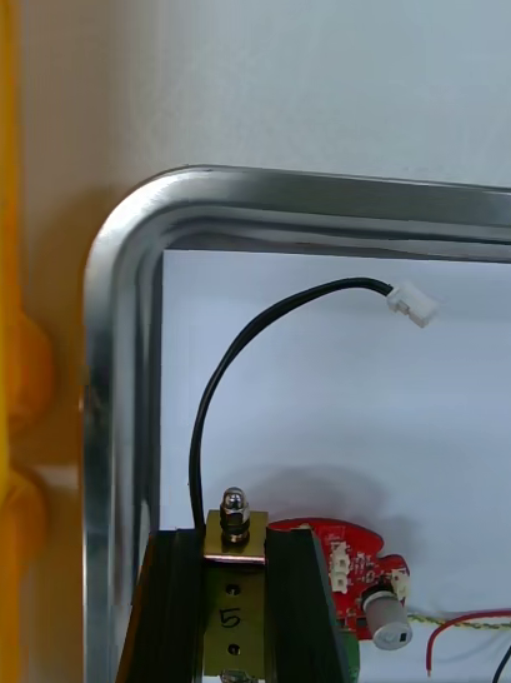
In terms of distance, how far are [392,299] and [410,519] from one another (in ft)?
0.32

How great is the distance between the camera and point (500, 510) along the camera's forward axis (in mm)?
222

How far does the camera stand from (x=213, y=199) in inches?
5.73

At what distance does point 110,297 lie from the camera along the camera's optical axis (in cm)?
15.1

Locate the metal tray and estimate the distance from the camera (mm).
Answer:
(124, 249), 148 mm

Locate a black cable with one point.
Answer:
(211, 387)

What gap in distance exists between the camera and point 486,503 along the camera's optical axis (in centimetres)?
22.0

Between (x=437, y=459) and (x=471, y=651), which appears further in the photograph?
(x=471, y=651)

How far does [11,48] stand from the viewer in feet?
0.36

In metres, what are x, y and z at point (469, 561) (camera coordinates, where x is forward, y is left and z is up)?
(0.228, -0.096, -0.098)

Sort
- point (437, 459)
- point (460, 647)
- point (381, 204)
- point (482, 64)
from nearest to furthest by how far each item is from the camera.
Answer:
point (381, 204)
point (482, 64)
point (437, 459)
point (460, 647)

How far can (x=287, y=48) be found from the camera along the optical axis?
0.16m

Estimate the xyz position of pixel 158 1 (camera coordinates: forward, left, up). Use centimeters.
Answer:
(15.6, 3.3, 11.4)

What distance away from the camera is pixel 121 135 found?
0.17 m

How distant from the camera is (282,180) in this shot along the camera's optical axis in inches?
5.76

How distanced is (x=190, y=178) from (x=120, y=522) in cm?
12.5

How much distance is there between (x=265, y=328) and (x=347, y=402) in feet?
0.15

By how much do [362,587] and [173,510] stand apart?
0.09 meters

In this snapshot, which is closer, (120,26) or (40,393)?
(120,26)
